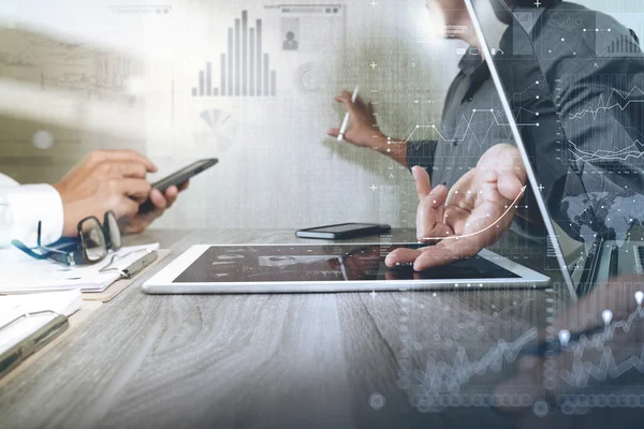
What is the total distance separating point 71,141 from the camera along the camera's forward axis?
5.55ft

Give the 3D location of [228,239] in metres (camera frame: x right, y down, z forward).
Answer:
(-0.18, 0.05, 1.09)

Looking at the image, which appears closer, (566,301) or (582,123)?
(566,301)

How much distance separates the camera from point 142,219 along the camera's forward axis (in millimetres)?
1325

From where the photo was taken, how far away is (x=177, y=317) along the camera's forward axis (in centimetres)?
49

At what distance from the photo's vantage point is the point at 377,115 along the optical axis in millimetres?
1605

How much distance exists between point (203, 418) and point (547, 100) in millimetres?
662

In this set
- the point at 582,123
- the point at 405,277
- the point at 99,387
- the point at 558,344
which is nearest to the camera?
the point at 99,387

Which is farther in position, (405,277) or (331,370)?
(405,277)

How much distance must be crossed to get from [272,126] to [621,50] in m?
1.10

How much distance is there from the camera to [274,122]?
5.57ft

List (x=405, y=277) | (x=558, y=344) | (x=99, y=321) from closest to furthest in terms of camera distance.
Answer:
1. (x=558, y=344)
2. (x=99, y=321)
3. (x=405, y=277)

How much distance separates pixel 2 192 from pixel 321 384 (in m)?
0.92

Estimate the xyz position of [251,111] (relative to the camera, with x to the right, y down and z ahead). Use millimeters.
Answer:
(-214, -316, 1694)

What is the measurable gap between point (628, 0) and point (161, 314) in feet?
2.36

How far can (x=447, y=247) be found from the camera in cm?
72

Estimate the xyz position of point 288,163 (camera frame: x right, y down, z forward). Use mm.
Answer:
(-104, -157, 1708)

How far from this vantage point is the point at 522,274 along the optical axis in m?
0.65

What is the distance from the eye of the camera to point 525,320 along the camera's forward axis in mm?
472

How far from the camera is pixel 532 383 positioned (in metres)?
0.32

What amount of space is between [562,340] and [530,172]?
35 centimetres

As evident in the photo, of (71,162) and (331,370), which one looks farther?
(71,162)

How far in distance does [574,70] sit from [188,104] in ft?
3.96
